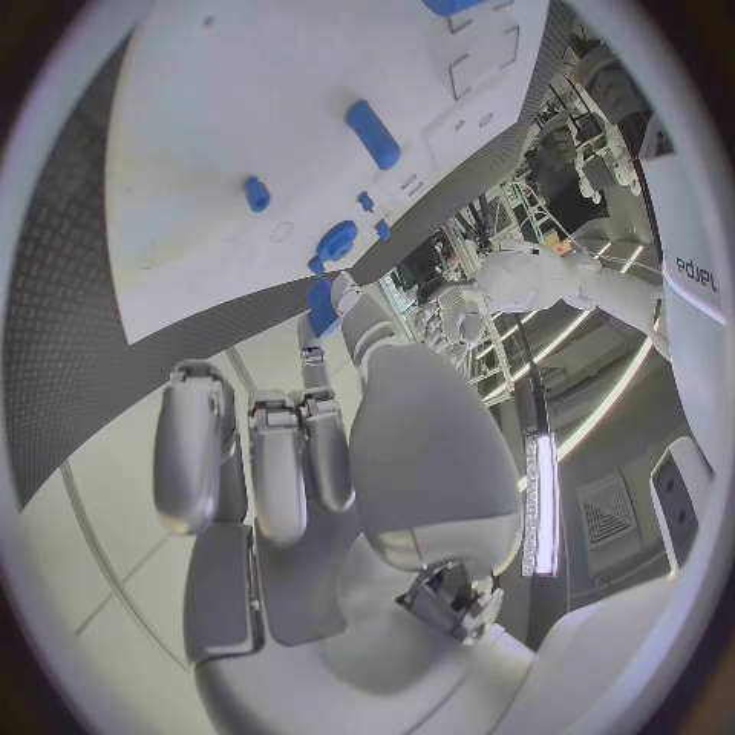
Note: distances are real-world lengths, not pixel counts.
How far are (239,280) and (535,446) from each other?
84.4 cm

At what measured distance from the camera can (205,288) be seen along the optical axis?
160 mm

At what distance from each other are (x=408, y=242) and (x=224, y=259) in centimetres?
54.7

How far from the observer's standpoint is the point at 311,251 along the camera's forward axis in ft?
0.842

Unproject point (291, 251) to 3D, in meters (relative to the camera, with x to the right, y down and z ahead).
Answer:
(-0.083, -0.110, 0.223)

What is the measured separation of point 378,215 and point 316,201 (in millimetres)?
146

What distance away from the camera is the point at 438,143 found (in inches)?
6.89

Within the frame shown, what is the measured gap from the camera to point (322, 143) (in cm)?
10.6

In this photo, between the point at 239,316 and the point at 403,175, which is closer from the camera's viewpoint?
the point at 403,175

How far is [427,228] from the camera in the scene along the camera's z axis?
552mm

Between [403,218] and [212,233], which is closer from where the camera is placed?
[212,233]

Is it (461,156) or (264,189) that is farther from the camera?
(461,156)

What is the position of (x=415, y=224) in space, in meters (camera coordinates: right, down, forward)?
(0.130, -0.277, 0.445)

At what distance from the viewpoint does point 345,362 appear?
1.315 m

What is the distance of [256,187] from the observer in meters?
0.092

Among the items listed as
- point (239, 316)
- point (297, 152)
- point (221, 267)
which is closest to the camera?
point (297, 152)

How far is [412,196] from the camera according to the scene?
282 mm

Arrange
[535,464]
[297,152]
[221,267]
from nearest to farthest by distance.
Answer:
1. [297,152]
2. [221,267]
3. [535,464]

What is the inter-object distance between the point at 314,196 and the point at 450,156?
0.213 meters

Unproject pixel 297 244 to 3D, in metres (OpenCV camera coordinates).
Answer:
(-0.074, -0.115, 0.218)

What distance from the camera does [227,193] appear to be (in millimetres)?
93

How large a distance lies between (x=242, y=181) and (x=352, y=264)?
1.162 ft

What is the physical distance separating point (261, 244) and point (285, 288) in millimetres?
139
